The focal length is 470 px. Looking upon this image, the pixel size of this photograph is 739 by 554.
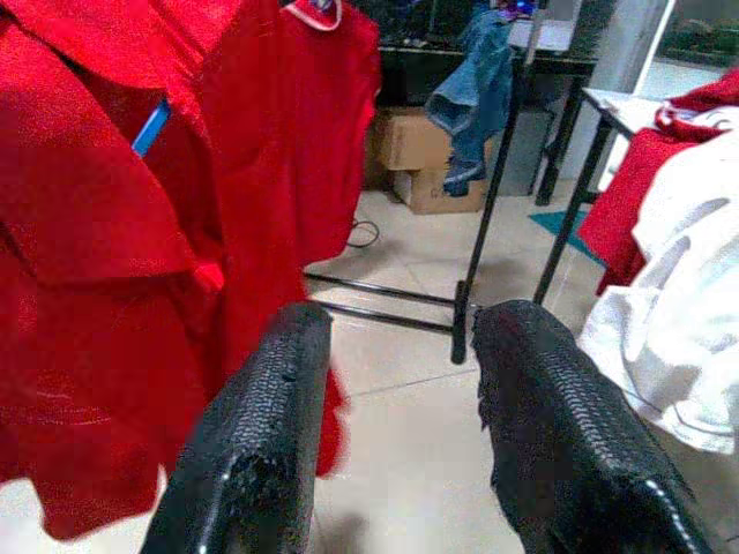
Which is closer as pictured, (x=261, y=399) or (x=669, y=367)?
(x=261, y=399)

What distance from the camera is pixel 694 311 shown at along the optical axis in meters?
0.38

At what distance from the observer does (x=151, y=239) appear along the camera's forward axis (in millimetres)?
237

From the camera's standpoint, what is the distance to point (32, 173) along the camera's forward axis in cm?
19.7

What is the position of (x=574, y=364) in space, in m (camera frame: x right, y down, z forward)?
(0.031, 0.014, 0.072)

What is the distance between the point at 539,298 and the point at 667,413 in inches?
35.55

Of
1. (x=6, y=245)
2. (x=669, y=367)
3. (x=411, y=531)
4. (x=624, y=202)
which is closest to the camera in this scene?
(x=6, y=245)

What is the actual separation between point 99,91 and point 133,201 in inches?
2.41

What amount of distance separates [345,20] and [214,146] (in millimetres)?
980

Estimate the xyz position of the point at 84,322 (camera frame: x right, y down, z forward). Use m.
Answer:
(-0.148, 0.026, 0.241)

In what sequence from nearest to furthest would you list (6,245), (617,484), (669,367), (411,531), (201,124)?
(617,484)
(6,245)
(201,124)
(669,367)
(411,531)

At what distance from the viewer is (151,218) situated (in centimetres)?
23.5

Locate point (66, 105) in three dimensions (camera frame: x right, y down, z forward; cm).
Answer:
(-13.1, -7.2, 20.1)

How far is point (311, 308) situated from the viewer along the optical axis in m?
0.09

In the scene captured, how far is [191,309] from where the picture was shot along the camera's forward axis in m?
0.29

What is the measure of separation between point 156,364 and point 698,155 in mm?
565

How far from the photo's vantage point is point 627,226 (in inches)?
23.10

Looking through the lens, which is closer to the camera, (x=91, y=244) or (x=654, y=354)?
(x=91, y=244)

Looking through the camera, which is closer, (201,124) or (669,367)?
(201,124)

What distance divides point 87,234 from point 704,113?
29.46 inches

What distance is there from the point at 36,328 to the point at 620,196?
64.7cm

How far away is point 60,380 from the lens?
247 millimetres

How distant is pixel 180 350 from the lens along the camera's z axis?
0.952ft
